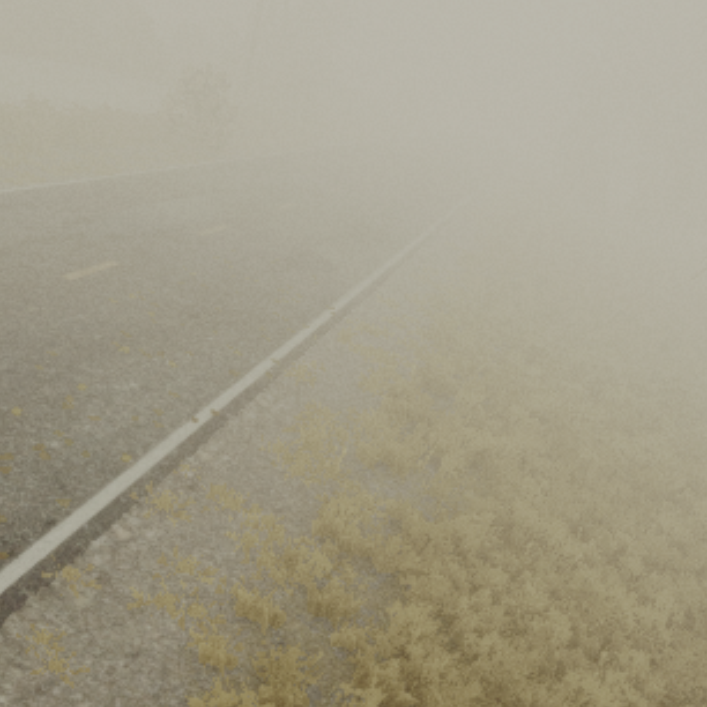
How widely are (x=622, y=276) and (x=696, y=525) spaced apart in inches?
842

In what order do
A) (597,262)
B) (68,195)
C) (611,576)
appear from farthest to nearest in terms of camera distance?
(597,262), (68,195), (611,576)

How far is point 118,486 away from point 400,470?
4.17 meters

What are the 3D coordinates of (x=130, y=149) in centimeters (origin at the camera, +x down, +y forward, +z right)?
(-618, 2439, -700)

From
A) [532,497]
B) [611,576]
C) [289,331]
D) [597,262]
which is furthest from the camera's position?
[597,262]

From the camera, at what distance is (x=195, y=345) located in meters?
12.0

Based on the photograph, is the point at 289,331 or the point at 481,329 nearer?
the point at 289,331

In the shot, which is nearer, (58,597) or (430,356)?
(58,597)

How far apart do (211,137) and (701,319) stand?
1900cm

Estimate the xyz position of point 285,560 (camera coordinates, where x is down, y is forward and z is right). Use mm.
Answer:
(2281, 7833, -752)

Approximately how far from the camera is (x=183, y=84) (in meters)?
27.6

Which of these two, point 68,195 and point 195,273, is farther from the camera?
point 68,195

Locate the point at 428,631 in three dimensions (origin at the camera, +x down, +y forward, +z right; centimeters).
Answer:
(269, 680, 72)

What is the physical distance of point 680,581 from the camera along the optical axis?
9.74 meters

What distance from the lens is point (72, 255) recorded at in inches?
539

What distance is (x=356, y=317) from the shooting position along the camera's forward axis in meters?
16.4

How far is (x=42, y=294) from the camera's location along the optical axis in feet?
38.5

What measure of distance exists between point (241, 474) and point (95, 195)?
10.9 metres

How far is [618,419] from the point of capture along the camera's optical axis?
598 inches
